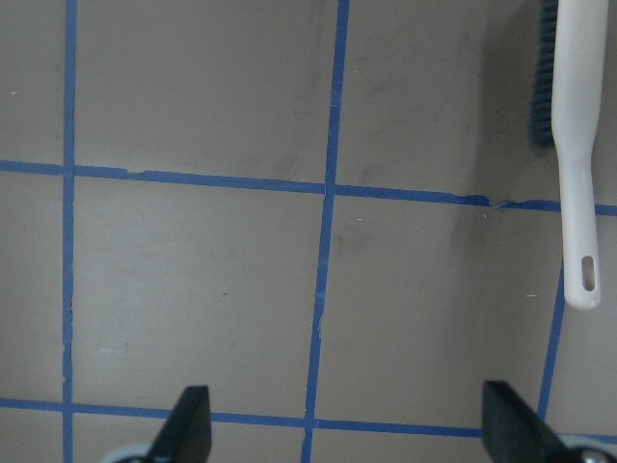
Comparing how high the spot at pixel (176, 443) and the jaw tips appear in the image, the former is lower.
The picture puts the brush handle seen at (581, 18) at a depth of 35.3 cm.
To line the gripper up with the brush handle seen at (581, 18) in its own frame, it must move 20.9 cm up.
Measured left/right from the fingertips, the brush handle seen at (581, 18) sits 20.4 cm right.
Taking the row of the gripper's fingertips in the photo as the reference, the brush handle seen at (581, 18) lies above it.
